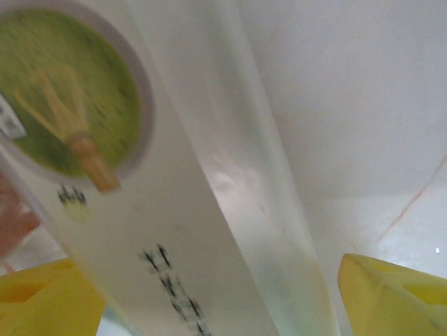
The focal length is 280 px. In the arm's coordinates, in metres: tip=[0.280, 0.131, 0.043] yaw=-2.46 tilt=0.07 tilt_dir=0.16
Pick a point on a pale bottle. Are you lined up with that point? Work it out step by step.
Pale bottle: pixel (175, 210)
Spot straight below the gripper: (229, 218)
Gap right in the image ≈ -0.010 m
Gap up in the image ≈ 0.035 m
Image right, in the arm's axes = (cos(yaw), sin(yaw)) = (cos(-2.46), sin(-2.46)) = (-0.777, -0.630)
Image up, in the arm's axes = (-sin(yaw), cos(yaw)) = (0.630, -0.777)
Move = gap right · image right + gap up · image up = -0.010 · (-0.777, -0.630) + 0.035 · (0.630, -0.777) = (0.030, -0.021) m
Target = tip + move = (0.280, 0.131) + (0.030, -0.021) = (0.310, 0.110) m
Length of the move = √(0.030² + (-0.021)²) = 0.037 m
Lined up (within 0.02 m)? 0.037 ≥ 0.02, so no
